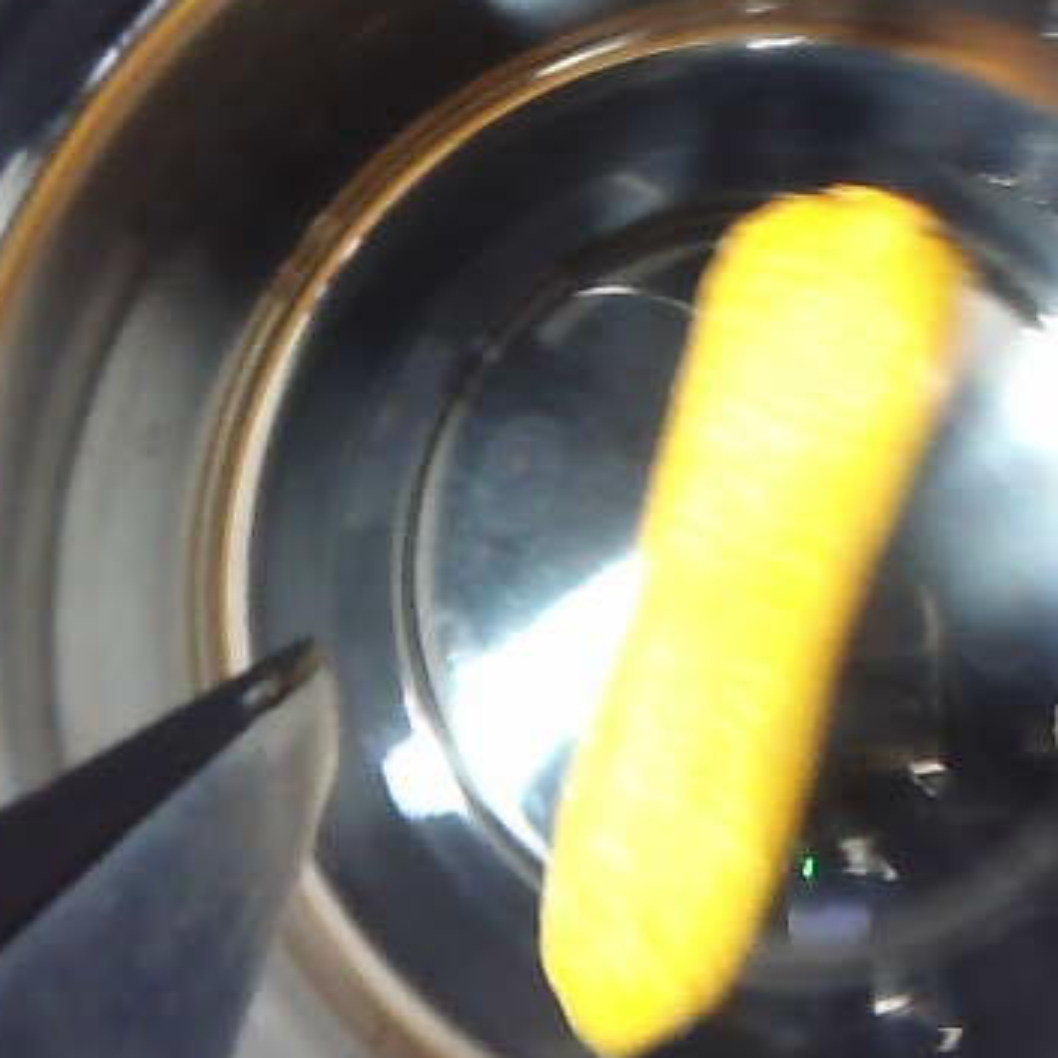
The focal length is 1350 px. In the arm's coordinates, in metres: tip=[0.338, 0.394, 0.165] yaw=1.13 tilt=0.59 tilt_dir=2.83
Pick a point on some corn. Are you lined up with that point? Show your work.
Corn: at (810, 385)
Spot straight below the gripper: (726, 682)
Offset right in the image ≈ 0.012 m
Offset up in the image ≈ 0.042 m
Image right, in the arm's axes = (cos(yaw), sin(yaw)) = (cos(1.13), sin(1.13)) = (0.427, 0.904)
Image up, in the arm's axes = (-sin(yaw), cos(yaw)) = (-0.904, 0.427)
Move = offset right × image right + offset up × image up = 0.012 × (0.427, 0.904) + 0.042 × (-0.904, 0.427) = (-0.033, 0.029) m
New position = tip + move = (0.338, 0.394) + (-0.033, 0.029) = (0.305, 0.423) m
Length of the move = √((-0.033)² + 0.029²) = 0.044 m
Lined up (within 0.02 m)? 0.044 ≥ 0.02, so no
